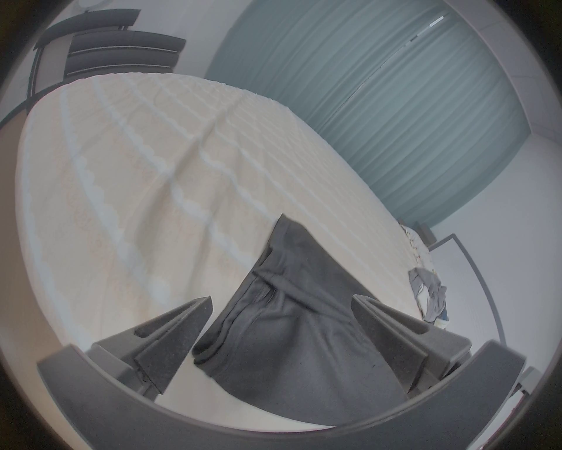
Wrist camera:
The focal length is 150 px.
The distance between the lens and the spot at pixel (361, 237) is 37.2 cm.
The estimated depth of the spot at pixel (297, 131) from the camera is 65.7 cm.
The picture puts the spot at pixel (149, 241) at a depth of 9.9 cm.
